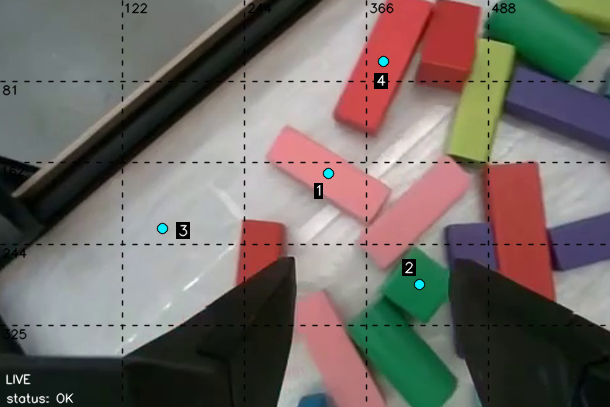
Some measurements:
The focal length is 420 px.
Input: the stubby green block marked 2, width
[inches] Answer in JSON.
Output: {"answer_in": 1.2}
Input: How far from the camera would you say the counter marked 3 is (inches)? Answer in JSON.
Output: {"answer_in": 10.7}
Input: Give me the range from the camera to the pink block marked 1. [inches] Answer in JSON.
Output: {"answer_in": 9.9}
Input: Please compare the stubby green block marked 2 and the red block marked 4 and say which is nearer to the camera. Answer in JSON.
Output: {"answer": "stubby green block"}
